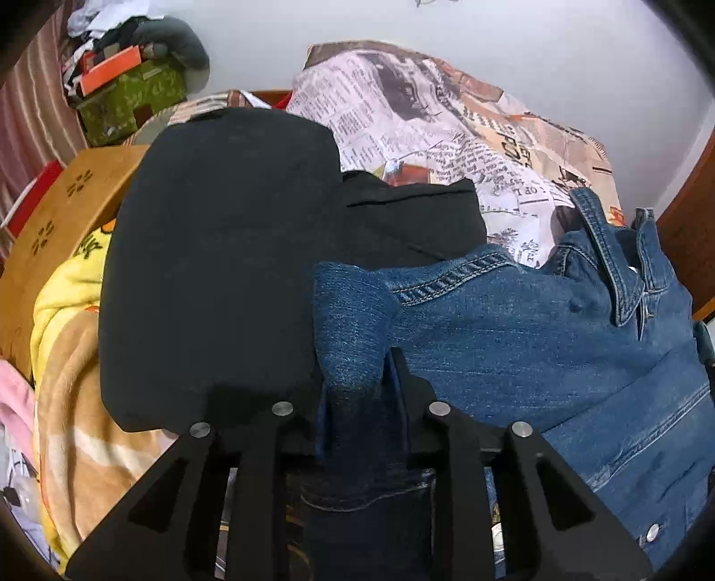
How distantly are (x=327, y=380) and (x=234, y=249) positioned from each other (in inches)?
3.26

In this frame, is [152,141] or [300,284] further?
[152,141]

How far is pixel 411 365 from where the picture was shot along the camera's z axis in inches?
4.51

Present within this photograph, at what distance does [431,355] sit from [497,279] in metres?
0.055

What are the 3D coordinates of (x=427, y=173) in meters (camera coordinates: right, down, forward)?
(0.076, -0.126, 0.275)

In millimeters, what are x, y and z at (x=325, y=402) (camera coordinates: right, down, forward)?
(-11, 37, 84)

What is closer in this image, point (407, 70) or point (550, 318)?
point (550, 318)

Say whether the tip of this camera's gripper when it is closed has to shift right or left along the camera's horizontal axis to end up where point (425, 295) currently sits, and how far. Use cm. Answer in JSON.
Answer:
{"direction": "right", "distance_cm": 3.1}

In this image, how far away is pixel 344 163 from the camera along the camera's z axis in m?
0.267

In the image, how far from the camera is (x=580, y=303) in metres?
0.129

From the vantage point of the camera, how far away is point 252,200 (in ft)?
0.489

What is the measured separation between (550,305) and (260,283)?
0.154 metres

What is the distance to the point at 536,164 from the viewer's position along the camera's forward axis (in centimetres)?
36.2

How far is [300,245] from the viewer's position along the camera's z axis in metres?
0.144

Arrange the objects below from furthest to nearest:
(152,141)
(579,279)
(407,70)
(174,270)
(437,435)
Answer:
(152,141) > (407,70) > (579,279) > (174,270) > (437,435)

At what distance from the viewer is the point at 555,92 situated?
2.551 feet

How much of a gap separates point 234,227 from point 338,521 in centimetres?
15.4

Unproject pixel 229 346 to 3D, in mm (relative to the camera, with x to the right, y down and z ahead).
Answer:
(-54, 24, 105)

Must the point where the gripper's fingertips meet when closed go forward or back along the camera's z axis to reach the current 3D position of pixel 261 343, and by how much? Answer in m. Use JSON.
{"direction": "back", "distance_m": 0.021}

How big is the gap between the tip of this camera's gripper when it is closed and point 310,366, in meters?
0.028

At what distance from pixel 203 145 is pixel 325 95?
7.97 inches

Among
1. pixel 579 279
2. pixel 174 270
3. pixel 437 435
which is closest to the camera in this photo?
pixel 437 435

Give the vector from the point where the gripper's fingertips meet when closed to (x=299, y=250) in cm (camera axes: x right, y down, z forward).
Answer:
(-3.1, -5.5, 1.2)

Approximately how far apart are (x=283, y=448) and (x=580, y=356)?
0.512 ft

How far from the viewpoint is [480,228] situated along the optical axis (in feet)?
0.617

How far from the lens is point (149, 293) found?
0.108 metres

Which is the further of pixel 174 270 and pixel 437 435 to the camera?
pixel 174 270
